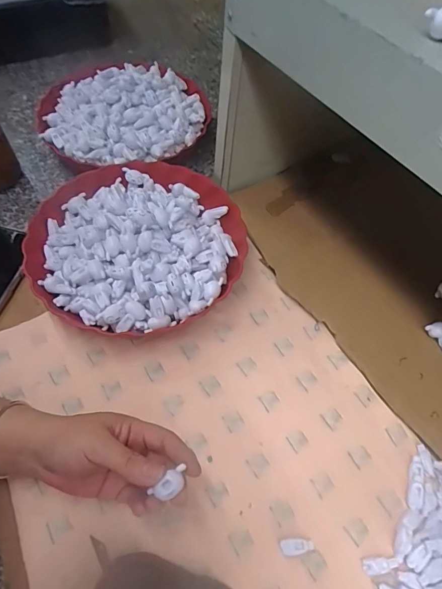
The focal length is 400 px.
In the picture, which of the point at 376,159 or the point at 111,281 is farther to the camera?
the point at 376,159

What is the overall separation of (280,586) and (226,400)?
159 mm

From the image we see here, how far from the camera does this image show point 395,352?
0.430 meters

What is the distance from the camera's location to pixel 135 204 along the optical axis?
449 mm

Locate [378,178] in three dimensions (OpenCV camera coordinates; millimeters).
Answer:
(208, -153, 524)

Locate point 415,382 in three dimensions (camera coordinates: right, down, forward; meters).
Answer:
(0.202, 0.091, 0.410)

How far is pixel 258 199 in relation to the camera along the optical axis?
0.525 metres

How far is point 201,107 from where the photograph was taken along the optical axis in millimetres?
585

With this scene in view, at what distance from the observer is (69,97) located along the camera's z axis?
54.8 centimetres

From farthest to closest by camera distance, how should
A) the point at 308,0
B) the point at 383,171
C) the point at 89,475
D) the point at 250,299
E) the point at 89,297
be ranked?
the point at 383,171 → the point at 250,299 → the point at 89,297 → the point at 89,475 → the point at 308,0

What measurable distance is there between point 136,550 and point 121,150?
44.6cm

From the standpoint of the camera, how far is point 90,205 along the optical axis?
0.478m

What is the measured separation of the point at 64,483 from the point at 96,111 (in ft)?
1.491

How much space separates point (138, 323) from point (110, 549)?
0.652ft

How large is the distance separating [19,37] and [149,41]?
234 millimetres

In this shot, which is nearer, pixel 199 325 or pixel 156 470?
pixel 156 470

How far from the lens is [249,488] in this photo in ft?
1.183

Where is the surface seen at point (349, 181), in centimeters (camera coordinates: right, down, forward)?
(17.9, -15.8, 55.4)

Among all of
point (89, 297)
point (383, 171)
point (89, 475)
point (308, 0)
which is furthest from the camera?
point (383, 171)

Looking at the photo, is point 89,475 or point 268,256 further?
point 268,256

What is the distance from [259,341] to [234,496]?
0.157 metres

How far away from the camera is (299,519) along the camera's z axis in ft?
1.150

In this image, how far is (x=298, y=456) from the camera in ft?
1.233
